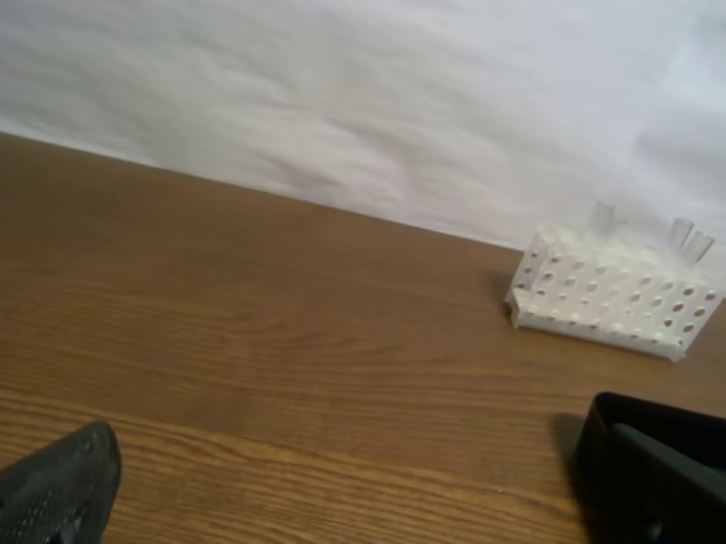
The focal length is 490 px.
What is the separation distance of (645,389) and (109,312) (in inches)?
18.07

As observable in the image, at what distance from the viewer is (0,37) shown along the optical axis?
537 mm

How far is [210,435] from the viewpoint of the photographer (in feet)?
0.97

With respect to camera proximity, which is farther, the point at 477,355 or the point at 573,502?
the point at 477,355

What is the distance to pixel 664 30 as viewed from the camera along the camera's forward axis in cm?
51.3

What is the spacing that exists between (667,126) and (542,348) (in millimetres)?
315

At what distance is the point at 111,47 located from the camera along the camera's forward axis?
53.8cm

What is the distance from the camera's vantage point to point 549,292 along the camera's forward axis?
1.524ft

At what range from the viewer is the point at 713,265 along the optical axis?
2.121 feet

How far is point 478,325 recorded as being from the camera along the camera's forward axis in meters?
0.47

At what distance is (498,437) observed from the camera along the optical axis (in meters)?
0.35

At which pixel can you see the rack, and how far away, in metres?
(613,290), 0.460 metres

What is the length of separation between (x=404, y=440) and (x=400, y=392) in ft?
0.15

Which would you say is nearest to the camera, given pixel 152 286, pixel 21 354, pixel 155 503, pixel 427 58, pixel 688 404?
pixel 155 503

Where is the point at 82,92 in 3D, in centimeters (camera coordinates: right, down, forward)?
(-32.8, -21.0, 56.4)

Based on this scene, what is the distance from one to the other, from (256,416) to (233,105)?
1.277ft

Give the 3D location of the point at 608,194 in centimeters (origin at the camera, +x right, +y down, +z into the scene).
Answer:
(30.2, -9.6, 60.3)

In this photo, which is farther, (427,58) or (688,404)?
(427,58)
